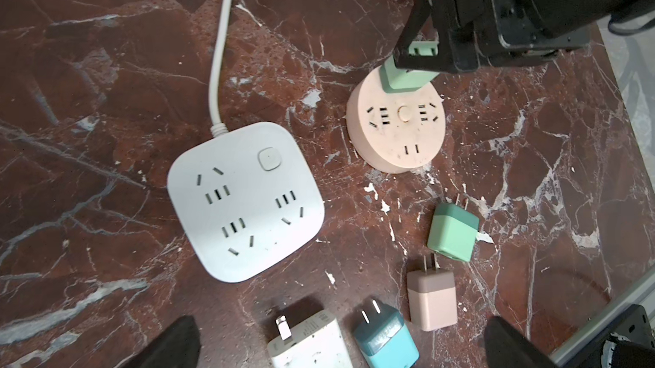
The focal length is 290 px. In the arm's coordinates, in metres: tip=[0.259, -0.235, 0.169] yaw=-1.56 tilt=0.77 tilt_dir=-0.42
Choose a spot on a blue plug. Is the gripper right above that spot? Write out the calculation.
Blue plug: at (382, 336)
Going straight down, the gripper lands at: (269, 277)
Error right in the image: about 0.092 m
Error up in the image: about -0.045 m
Image right, in the arm's axes = (cos(yaw), sin(yaw)) = (cos(-1.56), sin(-1.56)) = (0.011, -1.000)
Image up, in the arm's axes = (-sin(yaw), cos(yaw)) = (1.000, 0.011)
Move = error right * image right + error up * image up = 0.092 * (0.011, -1.000) + (-0.045) * (1.000, 0.011) = (-0.044, -0.092) m
New position = tip + move = (0.259, -0.235) + (-0.044, -0.092) = (0.215, -0.327) m
Length of the move = sqrt((-0.044)^2 + (-0.092)^2) = 0.102 m
Lined up (within 0.02 m)? 0.102 >= 0.02, so no
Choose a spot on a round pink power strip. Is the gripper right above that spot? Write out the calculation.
Round pink power strip: at (396, 124)
Going straight down, the gripper lands at: (269, 277)
Error right in the image: about 0.108 m
Error up in the image: about 0.130 m
Image right, in the arm's axes = (cos(yaw), sin(yaw)) = (cos(-1.56), sin(-1.56)) = (0.011, -1.000)
Image up, in the arm's axes = (-sin(yaw), cos(yaw)) = (1.000, 0.011)
Move = error right * image right + error up * image up = 0.108 * (0.011, -1.000) + 0.130 * (1.000, 0.011) = (0.131, -0.107) m
New position = tip + move = (0.259, -0.235) + (0.131, -0.107) = (0.390, -0.342) m
Length of the move = sqrt(0.131^2 + (-0.107)^2) = 0.169 m
Lined up (within 0.02 m)? 0.169 >= 0.02, so no
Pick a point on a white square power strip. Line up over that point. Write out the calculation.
White square power strip: at (243, 190)
Going straight down, the gripper lands at: (269, 277)
Error right in the image: about -0.027 m
Error up in the image: about 0.062 m
Image right, in the arm's axes = (cos(yaw), sin(yaw)) = (cos(-1.56), sin(-1.56)) = (0.011, -1.000)
Image up, in the arm's axes = (-sin(yaw), cos(yaw)) = (1.000, 0.011)
Move = error right * image right + error up * image up = -0.027 * (0.011, -1.000) + 0.062 * (1.000, 0.011) = (0.062, 0.028) m
New position = tip + move = (0.259, -0.235) + (0.062, 0.028) = (0.321, -0.207) m
Length of the move = sqrt(0.062^2 + 0.028^2) = 0.068 m
Lined up already (within 0.02 m)? 0.068 >= 0.02, so no
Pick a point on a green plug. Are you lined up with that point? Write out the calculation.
Green plug: at (454, 229)
Going straight down, the gripper lands at: (269, 277)
Error right in the image: about 0.173 m
Error up in the image: about 0.037 m
Image right, in the arm's axes = (cos(yaw), sin(yaw)) = (cos(-1.56), sin(-1.56)) = (0.011, -1.000)
Image up, in the arm's axes = (-sin(yaw), cos(yaw)) = (1.000, 0.011)
Move = error right * image right + error up * image up = 0.173 * (0.011, -1.000) + 0.037 * (1.000, 0.011) = (0.039, -0.173) m
New position = tip + move = (0.259, -0.235) + (0.039, -0.173) = (0.298, -0.408) m
Length of the move = sqrt(0.039^2 + (-0.173)^2) = 0.177 m
Lined up (within 0.02 m)? 0.177 >= 0.02, so no
